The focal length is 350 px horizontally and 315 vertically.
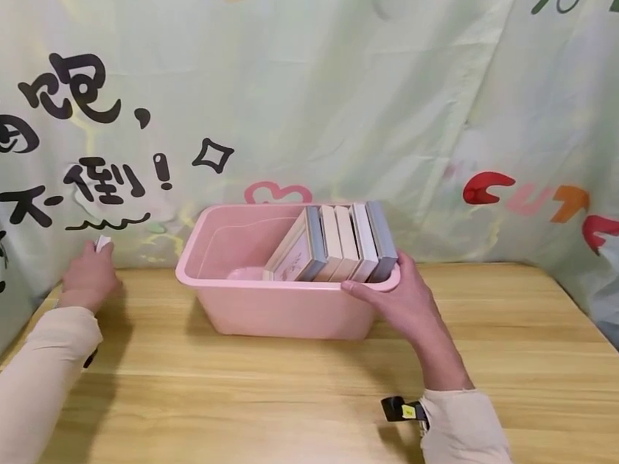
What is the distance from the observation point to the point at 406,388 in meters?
0.53

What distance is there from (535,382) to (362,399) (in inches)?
9.59

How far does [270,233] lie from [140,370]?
1.150 ft

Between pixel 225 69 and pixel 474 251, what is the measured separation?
1.945ft

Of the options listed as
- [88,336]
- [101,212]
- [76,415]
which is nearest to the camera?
[88,336]

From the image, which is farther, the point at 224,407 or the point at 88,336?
the point at 224,407

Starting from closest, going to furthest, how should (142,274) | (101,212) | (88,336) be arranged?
(88,336) → (101,212) → (142,274)

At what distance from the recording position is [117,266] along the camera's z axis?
753 millimetres

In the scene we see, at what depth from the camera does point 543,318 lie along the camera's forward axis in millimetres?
635

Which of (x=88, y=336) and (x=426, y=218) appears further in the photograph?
(x=426, y=218)

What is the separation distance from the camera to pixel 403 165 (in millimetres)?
569

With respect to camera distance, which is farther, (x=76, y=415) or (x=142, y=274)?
(x=142, y=274)

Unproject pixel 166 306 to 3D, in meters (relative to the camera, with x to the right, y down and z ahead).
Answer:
(-0.280, 0.162, 0.643)

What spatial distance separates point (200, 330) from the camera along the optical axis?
0.60 m

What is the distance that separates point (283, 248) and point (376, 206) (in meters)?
0.18

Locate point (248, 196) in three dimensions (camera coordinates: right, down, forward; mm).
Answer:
(-112, -73, 628)

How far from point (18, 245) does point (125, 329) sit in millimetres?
265

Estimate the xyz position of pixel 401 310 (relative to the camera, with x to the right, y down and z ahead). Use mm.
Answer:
(106, 103, 434)

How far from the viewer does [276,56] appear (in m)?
0.43

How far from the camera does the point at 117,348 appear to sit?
562 millimetres

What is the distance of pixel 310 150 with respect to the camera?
0.55 metres

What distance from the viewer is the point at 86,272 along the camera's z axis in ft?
1.48

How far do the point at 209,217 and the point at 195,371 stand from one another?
288 millimetres
